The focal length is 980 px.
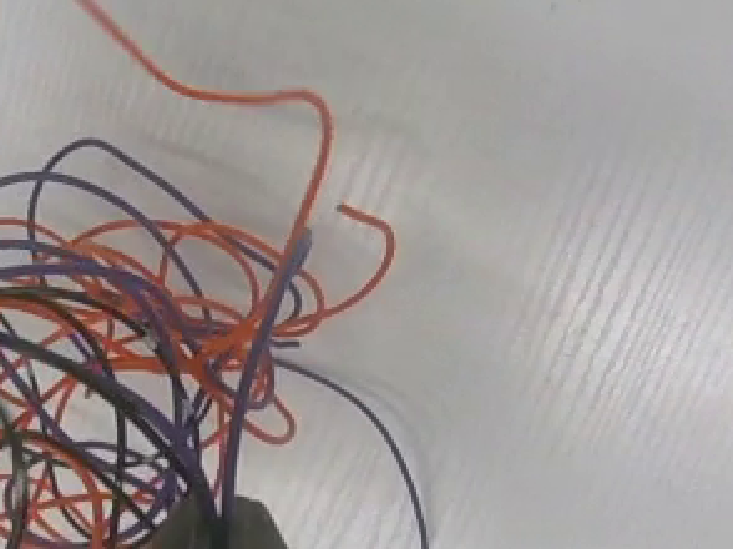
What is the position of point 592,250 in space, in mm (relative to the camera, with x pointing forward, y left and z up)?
(297, -65, 6)

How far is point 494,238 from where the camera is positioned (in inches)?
11.77

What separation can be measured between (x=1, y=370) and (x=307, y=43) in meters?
0.14

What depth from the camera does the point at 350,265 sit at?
0.30 metres

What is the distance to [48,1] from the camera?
306 mm

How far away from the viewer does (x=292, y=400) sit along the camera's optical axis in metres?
0.30

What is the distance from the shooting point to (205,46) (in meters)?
0.30

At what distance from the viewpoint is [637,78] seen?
11.60 inches

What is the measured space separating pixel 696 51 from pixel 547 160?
0.158ft

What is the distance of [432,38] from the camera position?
29.8 cm

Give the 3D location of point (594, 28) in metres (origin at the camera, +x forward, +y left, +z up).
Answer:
(0.295, -0.063, 0.068)

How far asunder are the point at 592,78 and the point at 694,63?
27mm

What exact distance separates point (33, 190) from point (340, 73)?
104mm

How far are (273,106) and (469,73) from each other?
58 mm

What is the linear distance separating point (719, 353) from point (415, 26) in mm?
129

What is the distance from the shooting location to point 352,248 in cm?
30.2

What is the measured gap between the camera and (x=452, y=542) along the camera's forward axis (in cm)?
30.4

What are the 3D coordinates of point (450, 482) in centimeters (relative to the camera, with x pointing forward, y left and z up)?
(30.3, -2.6, -6.5)
